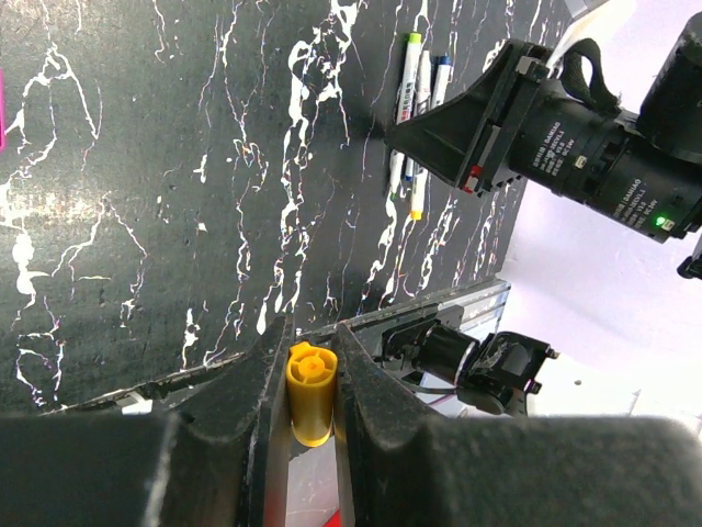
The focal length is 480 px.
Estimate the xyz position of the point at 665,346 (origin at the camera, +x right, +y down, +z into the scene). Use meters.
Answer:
(0.444, 0.118, 0.696)

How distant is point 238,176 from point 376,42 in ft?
0.514

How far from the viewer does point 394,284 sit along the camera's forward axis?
500mm

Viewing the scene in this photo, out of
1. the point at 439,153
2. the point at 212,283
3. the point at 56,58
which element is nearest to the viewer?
the point at 56,58

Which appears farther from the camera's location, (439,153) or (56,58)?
(439,153)

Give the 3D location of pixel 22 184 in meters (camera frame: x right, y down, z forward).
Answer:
(-0.142, -0.034, 0.194)

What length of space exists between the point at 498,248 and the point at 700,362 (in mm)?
306

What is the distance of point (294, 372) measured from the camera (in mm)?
111

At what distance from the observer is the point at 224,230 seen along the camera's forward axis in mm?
293

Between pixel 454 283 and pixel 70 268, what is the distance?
49.7 centimetres

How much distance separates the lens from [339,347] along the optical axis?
0.115 m

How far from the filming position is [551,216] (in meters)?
0.760

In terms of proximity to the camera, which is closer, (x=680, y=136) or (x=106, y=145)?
(x=106, y=145)

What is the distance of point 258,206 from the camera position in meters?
0.310

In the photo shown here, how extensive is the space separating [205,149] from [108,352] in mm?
126

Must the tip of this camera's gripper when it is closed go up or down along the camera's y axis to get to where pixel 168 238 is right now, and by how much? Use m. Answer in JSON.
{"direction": "up", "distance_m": 0.034}

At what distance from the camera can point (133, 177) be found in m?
0.234

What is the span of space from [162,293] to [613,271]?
67.1cm

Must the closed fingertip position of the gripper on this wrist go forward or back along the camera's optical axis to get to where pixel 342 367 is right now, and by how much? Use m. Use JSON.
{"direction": "back", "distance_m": 0.046}

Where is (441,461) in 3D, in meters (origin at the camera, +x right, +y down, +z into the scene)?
(0.006, 0.013, 0.032)

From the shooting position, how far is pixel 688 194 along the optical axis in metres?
0.272

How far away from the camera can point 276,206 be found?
324mm

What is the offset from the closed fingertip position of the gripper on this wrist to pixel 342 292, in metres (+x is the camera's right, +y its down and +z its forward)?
(0.004, 0.006, 0.277)

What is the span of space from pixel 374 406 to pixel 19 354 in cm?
21.1

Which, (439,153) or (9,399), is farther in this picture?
(439,153)

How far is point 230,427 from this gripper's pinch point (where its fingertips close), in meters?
0.083

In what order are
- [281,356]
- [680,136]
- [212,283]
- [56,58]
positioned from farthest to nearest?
1. [212,283]
2. [680,136]
3. [56,58]
4. [281,356]
